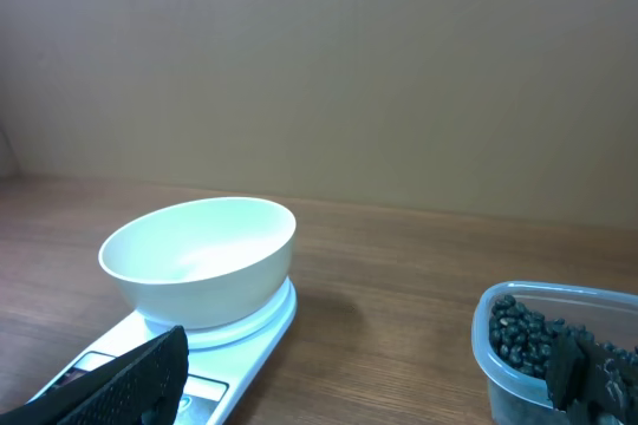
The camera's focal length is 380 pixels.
### Give the along-axis distance from the fingertip plane to the white bowl near column 195, row 260.
[1] 19.4 centimeters
[2] 27.3 centimeters
[3] 13.8 centimeters
2

### Is the gripper going to be short of the white scale near column 229, row 347 even after moving 40 centimeters in the direction it points?
[1] No
[2] Yes
1

### Would you need to slide right to line up with the white bowl near column 195, row 260?
[1] No
[2] Yes
1

